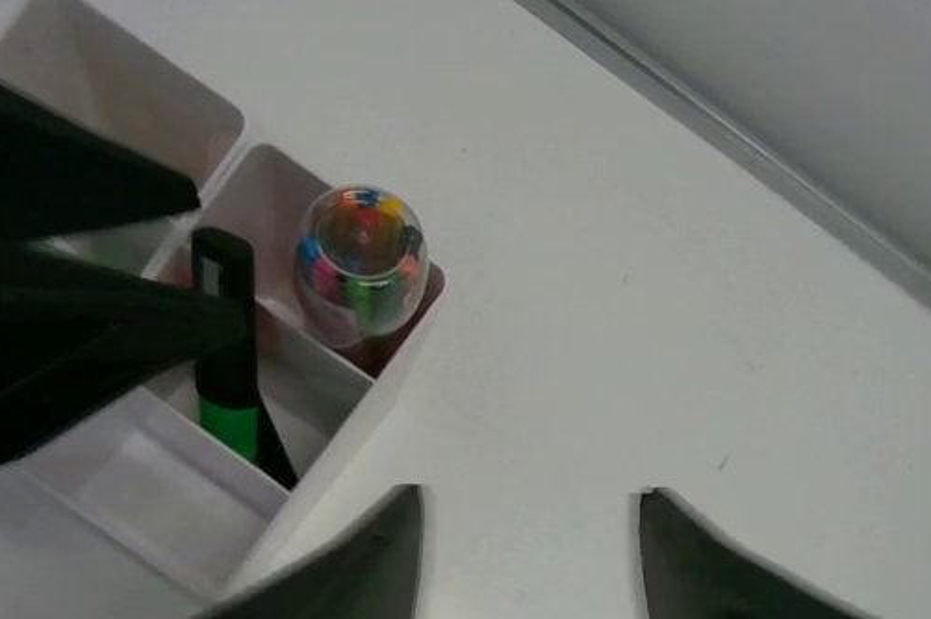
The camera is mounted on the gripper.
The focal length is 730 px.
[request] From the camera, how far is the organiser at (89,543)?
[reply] 13.3 inches
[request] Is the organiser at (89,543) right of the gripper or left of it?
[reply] left
